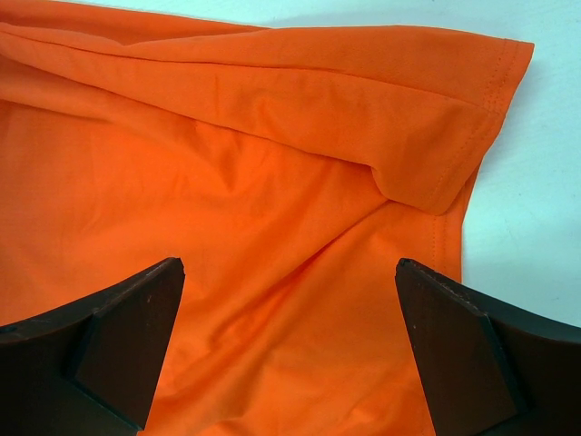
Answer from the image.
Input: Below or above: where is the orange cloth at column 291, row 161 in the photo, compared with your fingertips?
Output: Above
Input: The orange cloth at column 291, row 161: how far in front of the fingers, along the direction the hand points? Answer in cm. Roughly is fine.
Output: 10cm
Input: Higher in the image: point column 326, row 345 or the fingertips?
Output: The fingertips
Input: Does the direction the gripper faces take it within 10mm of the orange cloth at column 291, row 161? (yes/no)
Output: No
